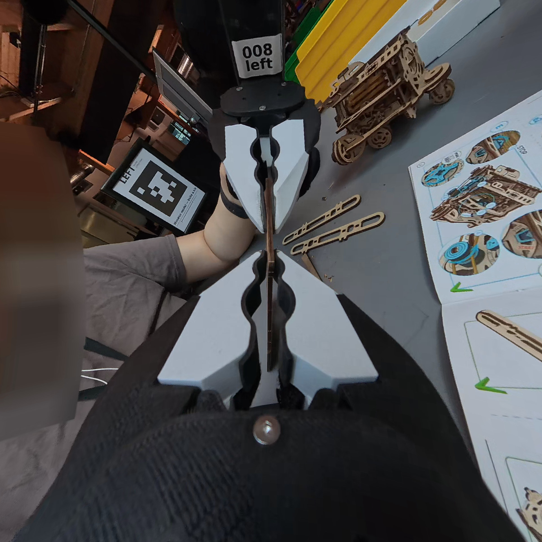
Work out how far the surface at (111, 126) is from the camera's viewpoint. The depth is 189.1 inches.
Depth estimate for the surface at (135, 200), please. Its depth is about 31.6 inches.
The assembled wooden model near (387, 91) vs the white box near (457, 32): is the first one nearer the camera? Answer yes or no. yes
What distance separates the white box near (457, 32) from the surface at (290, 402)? My estimate is 17.2 inches.
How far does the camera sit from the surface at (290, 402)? Close to 7.3 inches.
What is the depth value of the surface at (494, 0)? Looks like 9.4 inches.
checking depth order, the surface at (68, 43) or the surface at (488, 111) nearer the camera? The surface at (488, 111) is nearer.
